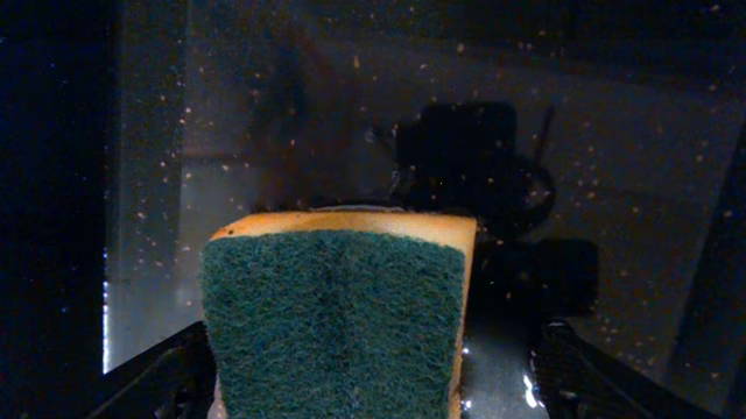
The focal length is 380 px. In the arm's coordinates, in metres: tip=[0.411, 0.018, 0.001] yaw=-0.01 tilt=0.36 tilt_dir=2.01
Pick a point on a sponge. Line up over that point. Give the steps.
Sponge: at (332, 320)
Going straight down, the gripper lands at: (371, 344)
Gap right in the image ≈ -0.006 m
Gap up in the image ≈ 0.012 m
Image right, in the arm's axes = (cos(yaw), sin(yaw)) = (cos(-0.01), sin(-0.01)) = (1.000, -0.010)
Image up, in the arm's axes = (-sin(yaw), cos(yaw)) = (0.010, 1.000)
Move = gap right × image right + gap up × image up = -0.006 × (1.000, -0.010) + 0.012 × (0.010, 1.000) = (-0.006, 0.012) m
Goal = tip + move = (0.411, 0.018) + (-0.006, 0.012) = (0.405, 0.030) m
Length of the move = √((-0.006)² + 0.012²) = 0.013 m
Lined up to begin with (within 0.02 m)? 0.013 < 0.02, so yes
